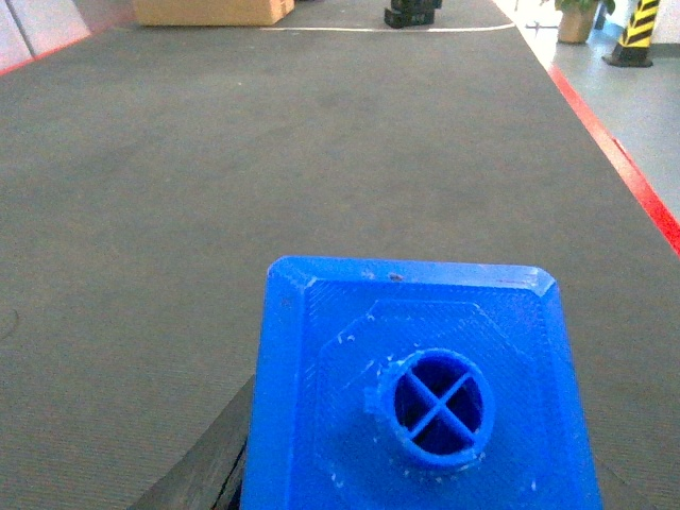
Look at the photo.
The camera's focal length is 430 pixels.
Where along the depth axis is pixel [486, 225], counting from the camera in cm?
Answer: 50.0 centimetres.
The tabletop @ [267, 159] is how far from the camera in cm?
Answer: 64.9 centimetres.
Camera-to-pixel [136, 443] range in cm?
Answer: 30.3 centimetres.
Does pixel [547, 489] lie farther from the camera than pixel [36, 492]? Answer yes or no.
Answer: No.
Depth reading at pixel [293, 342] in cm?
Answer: 6.3 centimetres.
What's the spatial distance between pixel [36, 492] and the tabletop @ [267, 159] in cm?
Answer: 48.7 centimetres.
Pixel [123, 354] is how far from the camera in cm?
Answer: 36.6 centimetres.
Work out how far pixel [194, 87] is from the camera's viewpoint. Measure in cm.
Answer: 92.6 centimetres.
